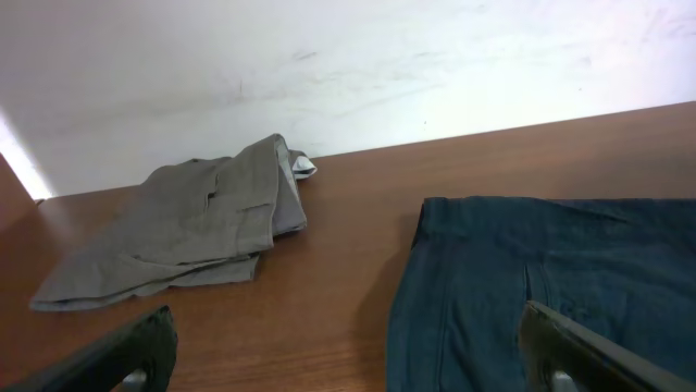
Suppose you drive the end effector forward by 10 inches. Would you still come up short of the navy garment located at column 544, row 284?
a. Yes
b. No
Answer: b. No
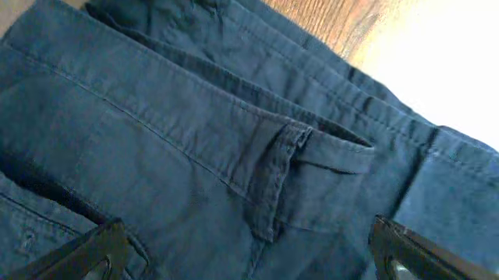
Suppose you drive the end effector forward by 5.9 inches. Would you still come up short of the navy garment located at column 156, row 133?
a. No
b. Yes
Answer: a. No
